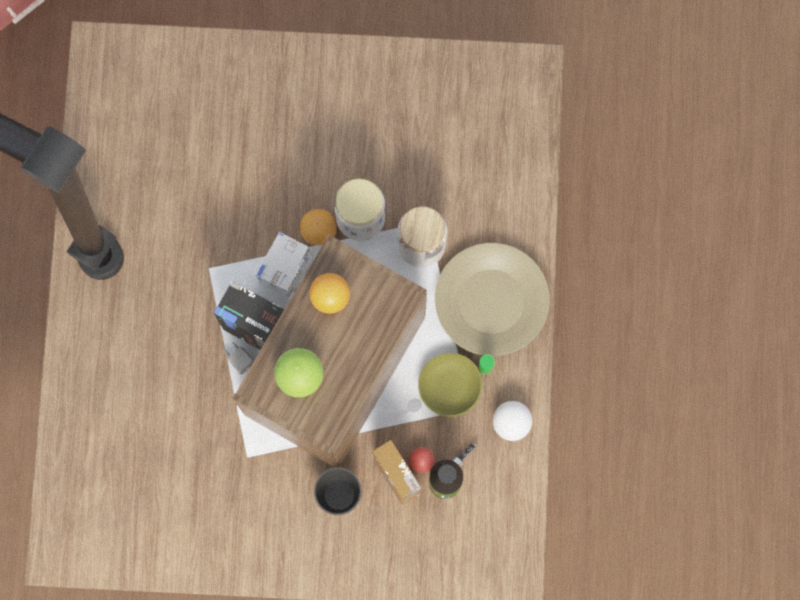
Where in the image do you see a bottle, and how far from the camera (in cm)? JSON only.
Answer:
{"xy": [445, 479], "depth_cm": 306.2}

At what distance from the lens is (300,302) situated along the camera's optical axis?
3.04 meters

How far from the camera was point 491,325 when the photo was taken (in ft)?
10.75

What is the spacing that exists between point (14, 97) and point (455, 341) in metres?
1.39

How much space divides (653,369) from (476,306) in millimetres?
863

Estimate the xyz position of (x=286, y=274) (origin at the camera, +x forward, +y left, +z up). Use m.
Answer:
(3.215, 0.193, 0.043)

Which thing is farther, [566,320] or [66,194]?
[566,320]

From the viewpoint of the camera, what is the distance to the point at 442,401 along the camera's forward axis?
10.668 feet

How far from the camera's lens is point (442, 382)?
128.25 inches

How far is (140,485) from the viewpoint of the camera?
3.23 m

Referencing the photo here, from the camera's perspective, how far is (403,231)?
3174 millimetres

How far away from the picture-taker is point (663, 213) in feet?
13.42

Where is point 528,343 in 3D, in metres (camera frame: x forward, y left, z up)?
(3.250, -0.221, -0.075)

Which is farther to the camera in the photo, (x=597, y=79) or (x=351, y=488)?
(x=597, y=79)

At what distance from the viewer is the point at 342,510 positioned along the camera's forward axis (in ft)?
10.48

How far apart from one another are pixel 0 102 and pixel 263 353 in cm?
138.7

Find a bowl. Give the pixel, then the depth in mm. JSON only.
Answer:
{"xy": [450, 384], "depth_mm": 3257}

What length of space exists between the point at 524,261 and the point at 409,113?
338 mm
